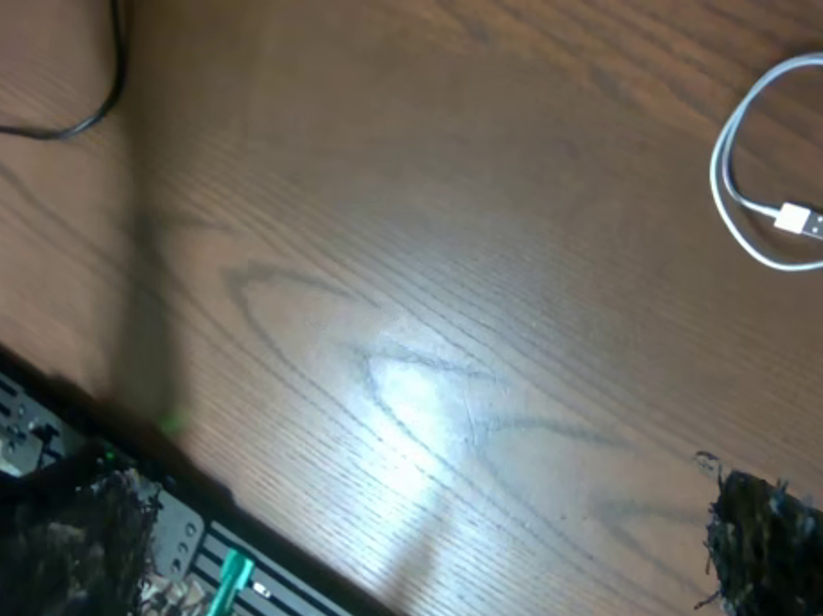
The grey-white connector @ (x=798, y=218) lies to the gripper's right.
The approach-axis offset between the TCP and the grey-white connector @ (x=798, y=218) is 238 millimetres.
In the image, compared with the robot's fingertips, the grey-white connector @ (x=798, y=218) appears higher.
